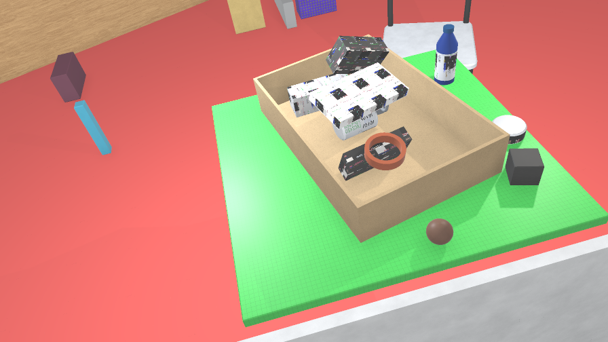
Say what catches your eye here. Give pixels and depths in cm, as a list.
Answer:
- cube (524, 166): 103.1 cm
- ball (440, 231): 95.1 cm
- box (355, 53): 129.5 cm

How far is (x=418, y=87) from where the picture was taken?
4.212ft

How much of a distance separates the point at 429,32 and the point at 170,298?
176.7 centimetres

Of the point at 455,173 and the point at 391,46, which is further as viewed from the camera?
the point at 391,46

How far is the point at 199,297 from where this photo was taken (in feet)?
6.30

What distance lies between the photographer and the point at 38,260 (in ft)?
7.21

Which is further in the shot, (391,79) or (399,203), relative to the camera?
(391,79)

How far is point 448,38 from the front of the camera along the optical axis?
1.30m

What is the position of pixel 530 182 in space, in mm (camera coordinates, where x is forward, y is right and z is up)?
(1061, 528, -26)

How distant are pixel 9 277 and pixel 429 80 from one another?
2097 mm

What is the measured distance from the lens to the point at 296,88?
1.36 meters

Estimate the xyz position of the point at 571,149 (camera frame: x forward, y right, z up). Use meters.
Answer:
(2.222, 1.308, 0.104)

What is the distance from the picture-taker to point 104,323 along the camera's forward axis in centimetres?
189.7

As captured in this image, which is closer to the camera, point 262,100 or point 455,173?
point 455,173

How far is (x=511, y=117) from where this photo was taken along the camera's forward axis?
119.6 centimetres

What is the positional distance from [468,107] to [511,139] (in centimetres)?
15.3

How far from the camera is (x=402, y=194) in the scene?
0.98 meters

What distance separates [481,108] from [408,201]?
463 millimetres
